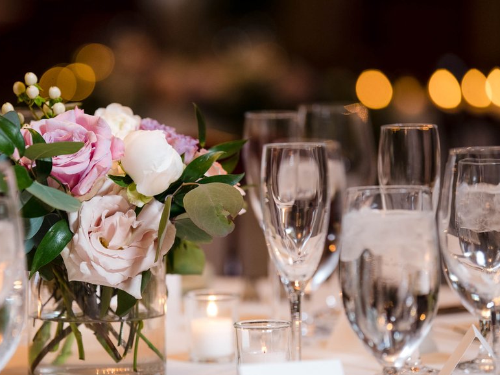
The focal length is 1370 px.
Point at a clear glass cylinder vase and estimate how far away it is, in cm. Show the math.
Position in the image: (96, 335)
Endpoints: (29, 338), (164, 331)
Apparent size = sqrt((164 - 29)**2 + (338 - 331)**2) = 135 px
Real size ~ 12.4 cm
Distance from the camera = focal length * real size / apparent size = 1370 * 12.4 / 135 = 125.8 cm
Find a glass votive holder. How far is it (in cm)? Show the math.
Position in the image: (211, 325)
Endpoints: (209, 290), (213, 361)
Apparent size = sqrt((213 - 209)**2 + (361 - 290)**2) = 71 px
Real size ~ 7.3 cm
Distance from the camera = focal length * real size / apparent size = 1370 * 7.3 / 71 = 140.9 cm
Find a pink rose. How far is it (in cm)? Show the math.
Position in the image: (114, 242)
Endpoints: (63, 260), (171, 224)
Apparent size = sqrt((171 - 63)**2 + (260 - 224)**2) = 114 px
Real size ~ 9.9 cm
Distance from the camera = focal length * real size / apparent size = 1370 * 9.9 / 114 = 119.0 cm
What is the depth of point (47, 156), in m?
1.161
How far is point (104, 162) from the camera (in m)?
1.192
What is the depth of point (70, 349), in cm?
125.7
